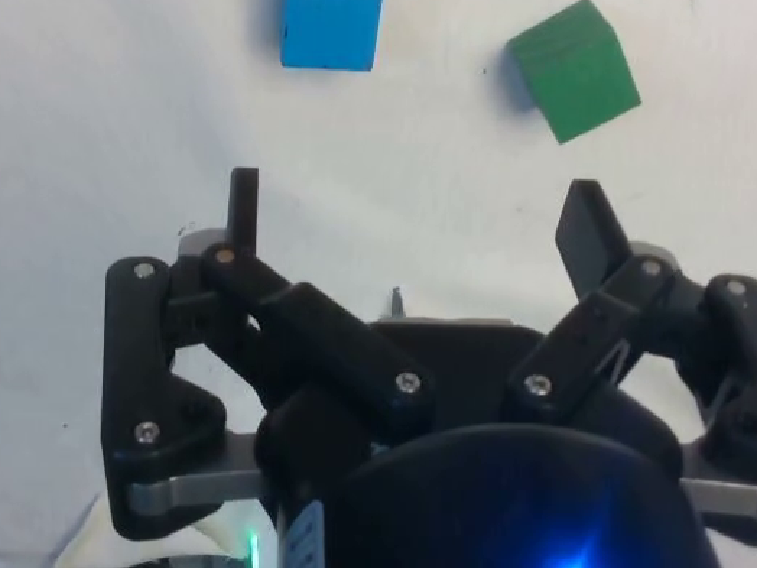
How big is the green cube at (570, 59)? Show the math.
Physical size ≈ 6.8 cm
Opposite edges: (550, 18), (603, 124)
Size in the image = sqrt((603 - 550)^2 + (124 - 18)^2) = 119 px
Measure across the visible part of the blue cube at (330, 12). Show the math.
Physical size ≈ 4.9 cm
Opposite edges: (284, 12), (379, 14)
Size in the image = sqrt((379 - 284)^2 + (14 - 12)^2) = 95 px
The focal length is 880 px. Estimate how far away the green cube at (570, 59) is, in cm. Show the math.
Depth = focal length * physical size / size in the image = 880 * 6.8 / 119 = 50.3 cm
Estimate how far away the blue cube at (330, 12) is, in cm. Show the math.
Depth = focal length * physical size / size in the image = 880 * 4.9 / 95 = 45.4 cm
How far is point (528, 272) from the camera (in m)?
0.622
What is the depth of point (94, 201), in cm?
57.3
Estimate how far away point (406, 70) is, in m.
0.525
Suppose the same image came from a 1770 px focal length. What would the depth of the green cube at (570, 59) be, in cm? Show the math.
Depth = focal length * physical size / size in the image = 1770 * 6.8 / 119 = 101.1 cm
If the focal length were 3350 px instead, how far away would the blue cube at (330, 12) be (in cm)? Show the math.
Depth = focal length * physical size / size in the image = 3350 * 4.9 / 95 = 172.8 cm
